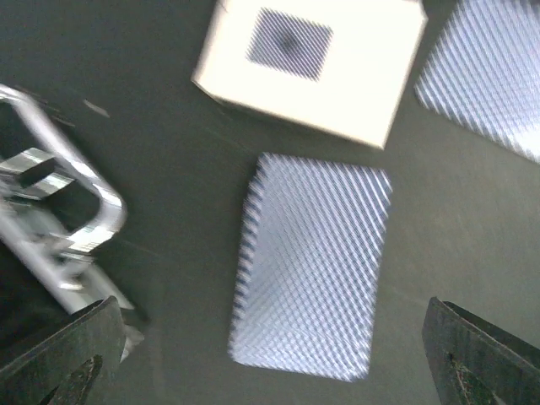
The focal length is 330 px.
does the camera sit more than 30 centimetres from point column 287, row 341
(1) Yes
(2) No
(2)
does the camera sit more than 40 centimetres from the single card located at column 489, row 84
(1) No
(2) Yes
(1)
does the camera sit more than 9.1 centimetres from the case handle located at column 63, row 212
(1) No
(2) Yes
(2)
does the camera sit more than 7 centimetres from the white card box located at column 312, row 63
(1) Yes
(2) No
(1)
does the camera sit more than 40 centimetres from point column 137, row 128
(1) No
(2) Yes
(1)
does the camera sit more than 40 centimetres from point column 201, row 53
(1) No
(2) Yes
(1)
